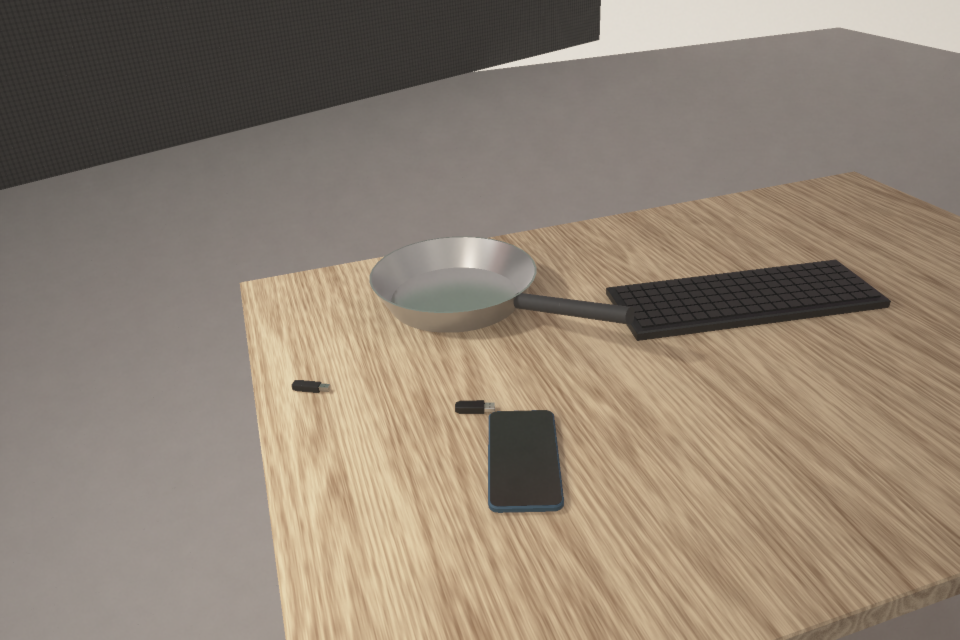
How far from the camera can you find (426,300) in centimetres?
110.0

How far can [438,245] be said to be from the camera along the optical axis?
118.5cm

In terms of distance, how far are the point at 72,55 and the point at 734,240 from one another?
135.12 inches

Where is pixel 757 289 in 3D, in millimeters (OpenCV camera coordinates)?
(389, -43, 1060)

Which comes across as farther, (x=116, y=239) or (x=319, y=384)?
(x=116, y=239)

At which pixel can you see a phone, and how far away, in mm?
(523,462), 783 mm

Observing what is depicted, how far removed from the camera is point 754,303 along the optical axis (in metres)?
1.024

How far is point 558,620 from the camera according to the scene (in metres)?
0.626

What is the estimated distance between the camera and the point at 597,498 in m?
0.745

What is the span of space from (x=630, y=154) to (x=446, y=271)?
2.587 metres

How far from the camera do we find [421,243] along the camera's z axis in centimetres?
117.7

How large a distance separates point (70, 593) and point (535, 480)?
116.9 centimetres

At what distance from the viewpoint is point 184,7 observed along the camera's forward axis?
12.391 feet

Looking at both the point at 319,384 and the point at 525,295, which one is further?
the point at 525,295

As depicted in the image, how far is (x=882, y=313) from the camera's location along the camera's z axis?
1020 mm

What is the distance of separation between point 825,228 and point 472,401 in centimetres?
74.2

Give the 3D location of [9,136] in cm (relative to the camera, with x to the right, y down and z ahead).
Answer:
(-215.5, -84.1, 346.4)

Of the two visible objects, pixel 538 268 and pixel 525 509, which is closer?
pixel 525 509
